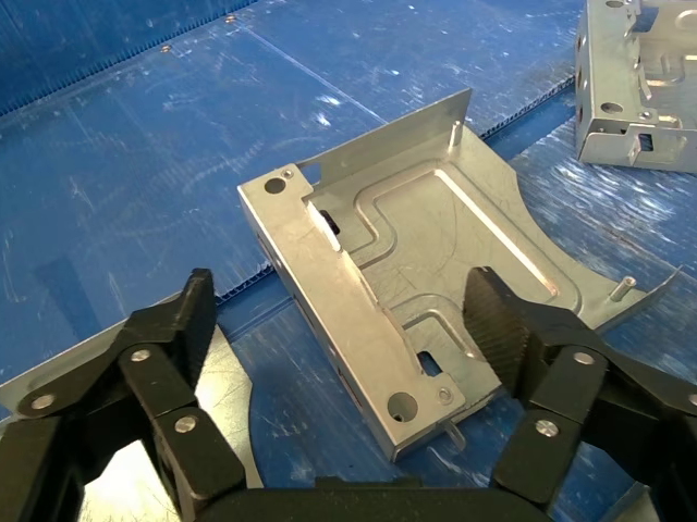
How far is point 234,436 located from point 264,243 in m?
0.07

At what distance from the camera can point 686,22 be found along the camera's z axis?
0.889ft

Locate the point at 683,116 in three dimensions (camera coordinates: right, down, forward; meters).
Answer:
(0.160, -0.069, 0.240)

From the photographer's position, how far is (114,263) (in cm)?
20.4

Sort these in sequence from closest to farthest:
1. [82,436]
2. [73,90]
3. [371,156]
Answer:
1. [82,436]
2. [371,156]
3. [73,90]

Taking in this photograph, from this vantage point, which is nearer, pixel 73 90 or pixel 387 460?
pixel 387 460

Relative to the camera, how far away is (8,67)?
0.905 ft

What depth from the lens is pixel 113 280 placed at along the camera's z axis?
0.654 ft

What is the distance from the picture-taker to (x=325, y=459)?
14.9 cm

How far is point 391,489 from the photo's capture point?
0.232 ft

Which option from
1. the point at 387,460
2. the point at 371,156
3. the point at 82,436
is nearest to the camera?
the point at 82,436

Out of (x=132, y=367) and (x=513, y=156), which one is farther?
(x=513, y=156)

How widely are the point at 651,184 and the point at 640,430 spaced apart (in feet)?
0.48

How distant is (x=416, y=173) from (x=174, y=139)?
13.5 centimetres

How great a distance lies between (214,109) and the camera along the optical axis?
0.27 m

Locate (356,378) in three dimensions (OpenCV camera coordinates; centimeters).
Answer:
(0.2, 3.6, 14.3)

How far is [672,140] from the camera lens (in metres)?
0.20

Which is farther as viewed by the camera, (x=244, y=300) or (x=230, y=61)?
(x=230, y=61)

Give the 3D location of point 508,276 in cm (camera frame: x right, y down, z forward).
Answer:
(6.1, 0.6, 18.6)

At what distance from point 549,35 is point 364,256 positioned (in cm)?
20.3

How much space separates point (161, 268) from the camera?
201 mm

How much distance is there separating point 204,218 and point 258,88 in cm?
10.6

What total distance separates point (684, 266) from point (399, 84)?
16.6 cm
